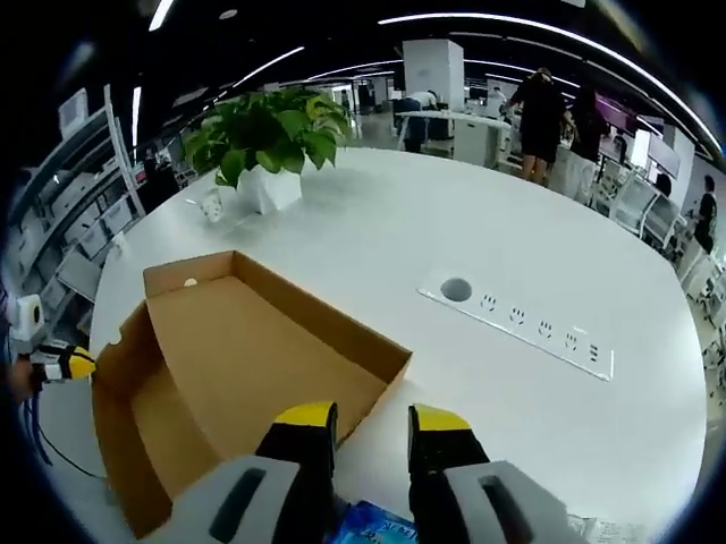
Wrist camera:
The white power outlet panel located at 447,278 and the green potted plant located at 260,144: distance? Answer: approx. 41.2 centimeters
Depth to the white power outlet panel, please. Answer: approx. 31.4 centimeters
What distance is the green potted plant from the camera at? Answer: approx. 35.6 centimeters
